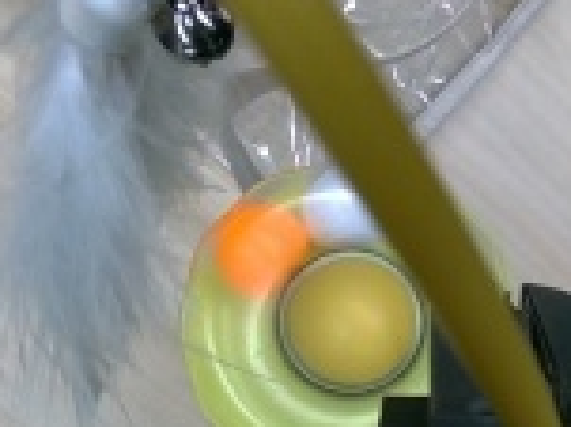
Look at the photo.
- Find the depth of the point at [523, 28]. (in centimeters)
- 44.2 cm
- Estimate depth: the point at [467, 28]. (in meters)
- 0.437 m
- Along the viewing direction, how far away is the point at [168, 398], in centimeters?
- 42.5 cm
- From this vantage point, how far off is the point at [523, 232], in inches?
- 17.3 in
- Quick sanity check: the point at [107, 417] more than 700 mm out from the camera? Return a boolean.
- false
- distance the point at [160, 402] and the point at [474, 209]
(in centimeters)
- 19.1 cm
